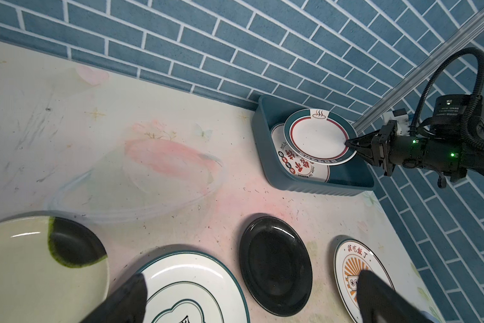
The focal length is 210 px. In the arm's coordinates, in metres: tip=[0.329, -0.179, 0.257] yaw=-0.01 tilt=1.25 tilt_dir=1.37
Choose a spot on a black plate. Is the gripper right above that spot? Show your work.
Black plate: at (275, 260)
Going straight down, the gripper lands: below the image
Gap right in the image: about 0.193 m
Gap up in the image: about 0.106 m
Image right, in the arm's axes = (cos(yaw), sin(yaw)) = (cos(-0.01), sin(-0.01)) = (1.000, -0.010)
Image up, in the arm's axes = (-sin(yaw), cos(yaw)) = (0.010, 1.000)
Move = gap right * image right + gap up * image up = 0.193 * (1.000, -0.010) + 0.106 * (0.010, 1.000) = (0.194, 0.104) m
New position = tip + move = (0.329, -0.179) + (0.194, 0.104) = (0.523, -0.075) m
Length of the move = sqrt(0.194^2 + 0.104^2) = 0.220 m
Lined up (within 0.02 m)? 0.220 >= 0.02, so no
